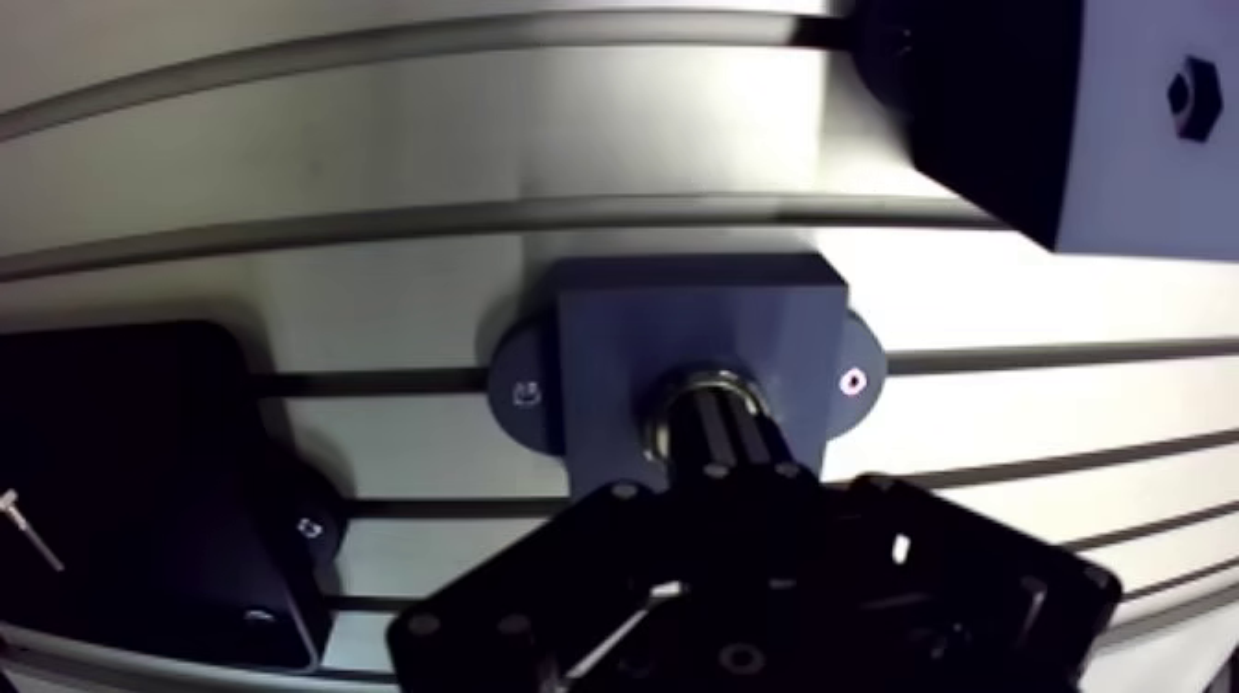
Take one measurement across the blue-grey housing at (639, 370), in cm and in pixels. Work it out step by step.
Physical span ≈ 11.7 cm
Endpoints: (487, 386), (879, 347)
Span in pixels = √((879 - 487)² + (386 - 347)²) = 394 px
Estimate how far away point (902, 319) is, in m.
0.204
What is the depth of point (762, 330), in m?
0.179
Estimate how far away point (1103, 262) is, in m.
0.195
